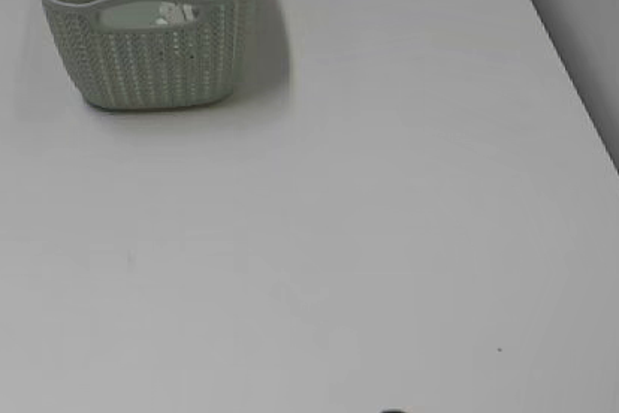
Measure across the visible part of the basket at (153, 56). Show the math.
Real size ≈ 12.7 cm
Edges: (57, 49), (242, 49)
Apparent size = 242 - 57 = 185 px
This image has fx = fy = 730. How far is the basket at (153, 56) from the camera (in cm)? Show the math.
Depth = focal length · real size / apparent size = 730 · 12.7 / 185 = 50.1 cm
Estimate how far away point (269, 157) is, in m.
0.506
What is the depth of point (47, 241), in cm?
46.3
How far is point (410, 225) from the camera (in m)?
0.464
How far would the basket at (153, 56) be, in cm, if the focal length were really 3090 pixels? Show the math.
Depth = focal length · real size / apparent size = 3090 · 12.7 / 185 = 212.1 cm
